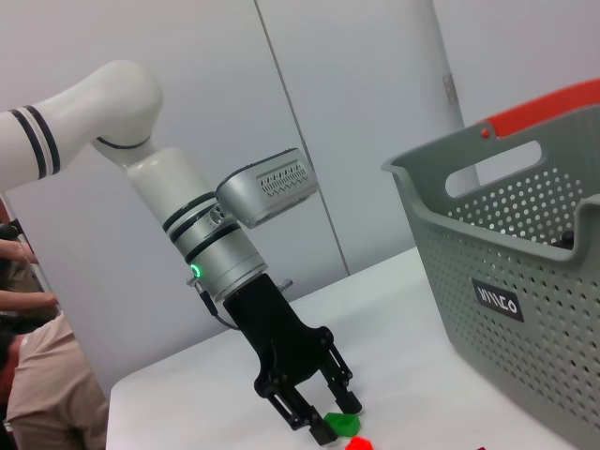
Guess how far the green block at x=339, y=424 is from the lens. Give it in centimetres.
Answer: Its depth is about 49.8 cm.
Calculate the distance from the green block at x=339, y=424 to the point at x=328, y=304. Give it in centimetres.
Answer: roughly 29.8 cm
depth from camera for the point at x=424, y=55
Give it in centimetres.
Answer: Roughly 87.2 cm from the viewpoint.
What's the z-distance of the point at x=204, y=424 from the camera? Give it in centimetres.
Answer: I'd estimate 59.5 cm.
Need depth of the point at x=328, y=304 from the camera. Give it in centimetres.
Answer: Looks like 78.9 cm.
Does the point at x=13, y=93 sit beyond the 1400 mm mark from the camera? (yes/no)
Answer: No
